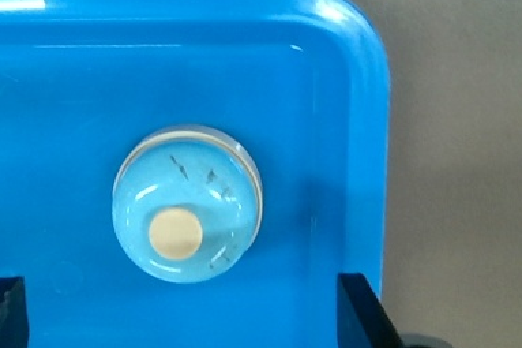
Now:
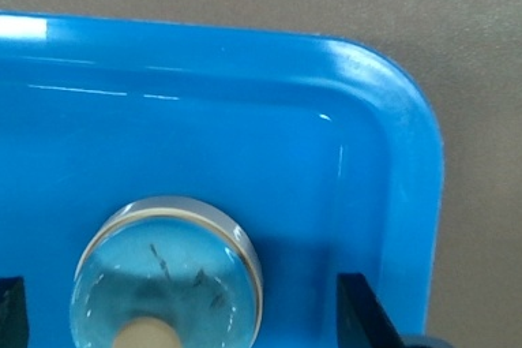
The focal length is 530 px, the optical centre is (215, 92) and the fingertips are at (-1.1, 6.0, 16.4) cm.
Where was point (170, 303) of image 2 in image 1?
[190, 197]
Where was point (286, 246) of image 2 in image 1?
[277, 160]
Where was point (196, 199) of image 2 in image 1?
[203, 125]
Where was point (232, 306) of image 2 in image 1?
[238, 195]
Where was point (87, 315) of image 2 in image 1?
[127, 213]
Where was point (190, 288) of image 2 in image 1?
[204, 185]
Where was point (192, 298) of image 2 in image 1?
[206, 191]
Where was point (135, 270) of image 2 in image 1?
[160, 177]
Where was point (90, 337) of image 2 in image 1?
[131, 228]
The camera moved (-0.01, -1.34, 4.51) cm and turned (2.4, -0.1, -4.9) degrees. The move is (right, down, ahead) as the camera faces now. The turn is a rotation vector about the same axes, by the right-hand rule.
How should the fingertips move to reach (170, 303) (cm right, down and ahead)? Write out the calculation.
Match in image 1: (190, 197)
Lens distortion: small
With the camera's turn undone = (190, 197) rotated by (-2.4, 0.1, 4.9) degrees = (181, 218)
Shift in y = 218 − 303 = -85 px
Pixels from centre = 218 − 92 = 126 px
Depth = (focal length × move down − pixels from centre × move ahead) / shift = (530 × (-1.34) − 126 × 4.51) / (-85) = (-710.2 − 568.26) / (-85) = -1278.46 / (-85) = 15.0 cm
Right of the camera = (x − centre x) × depth / focal length = (170 − 215) × 15.0 / 530 = -1.3 cm
Down from the camera = (y − centre y) × depth / focal length = (303 − 92) × 15.0 / 530 = 6.0 cm
From the fingertips = (right, down, depth) − fingertips = (-1.3, 6.0, 15.0) − (-1.1, 6.0, 16.4) = (-0.2, 0.0, -1.4) cm
Is that point where the fingertips would close? yes
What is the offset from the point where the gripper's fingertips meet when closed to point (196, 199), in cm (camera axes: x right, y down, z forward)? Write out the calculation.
Match in image 1: (203, 125)
Lens distortion: small
With the camera's turn undone = (203, 125) rotated by (-2.4, 0.1, 4.9) degrees = (200, 146)
Shift in y = 146 − 199 = -53 px
Pixels from centre = 146 − 92 = 54 px
Depth = (focal length × move down − pixels from centre × move ahead) / shift = (530 × (-1.34) − 54 × 4.51) / (-53) = (-710.2 − 243.54) / (-53) = -953.74 / (-53) = 18.0 cm
Right of the camera = (x − centre x) × depth / focal length = (196 − 215) × 18.0 / 530 = -0.6 cm
Down from the camera = (y − centre y) × depth / focal length = (199 − 92) × 18.0 / 530 = 3.6 cm
From the fingertips = (right, down, depth) − fingertips = (-0.6, 3.6, 18.0) − (-1.1, 6.0, 16.4) = (0.5, -2.4, 1.6) cm
Is that point where the fingertips would close? no
